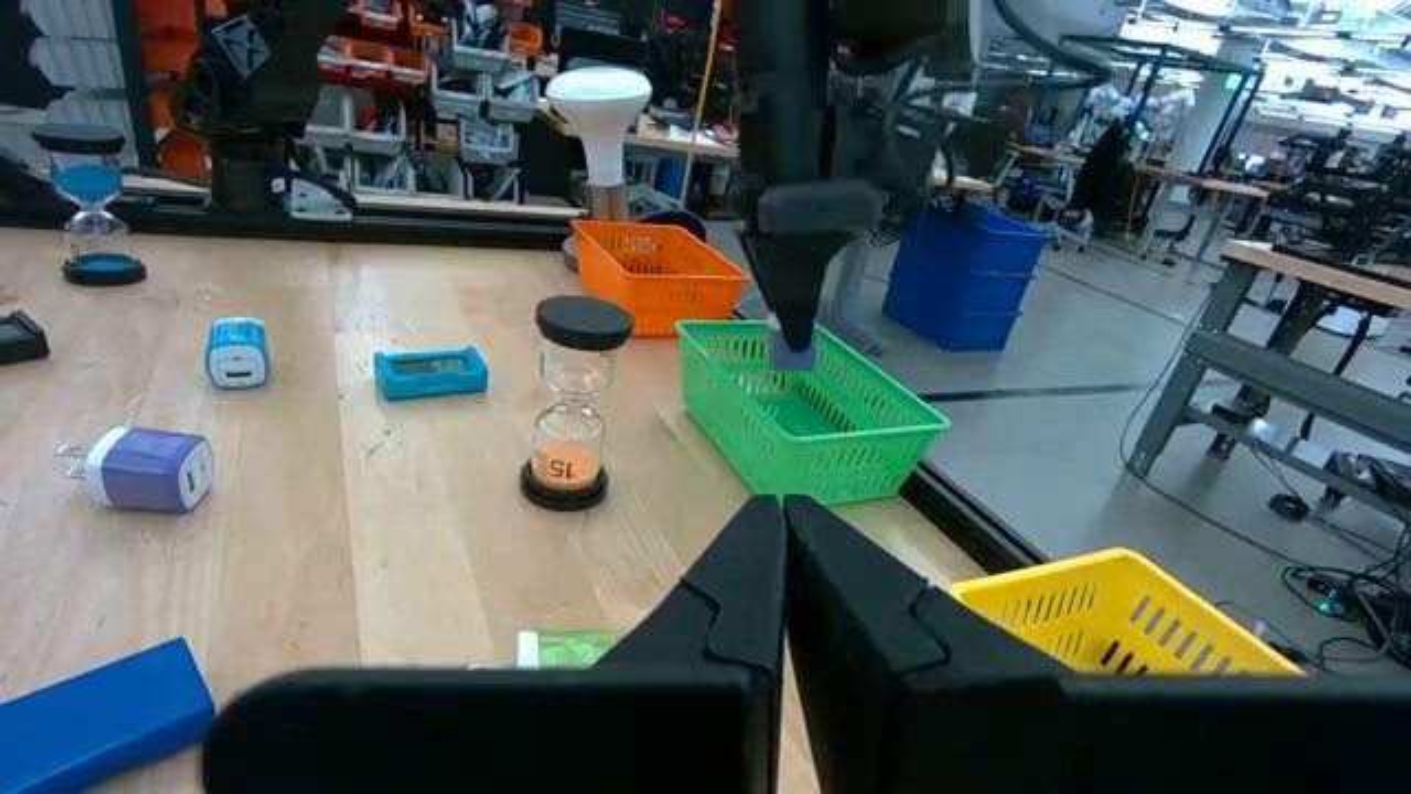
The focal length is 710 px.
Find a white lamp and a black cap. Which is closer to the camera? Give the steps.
White lamp: at (600, 95), depth ≈ 64.4 cm
Black cap: at (585, 323), depth ≈ 33.6 cm
Depths: 33.6 < 64.4
Closer to the camera: black cap
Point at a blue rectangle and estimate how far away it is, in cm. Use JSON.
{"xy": [124, 715], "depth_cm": 21.5}
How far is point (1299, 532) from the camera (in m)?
2.523
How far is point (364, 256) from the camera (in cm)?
65.3
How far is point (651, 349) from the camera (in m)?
0.585
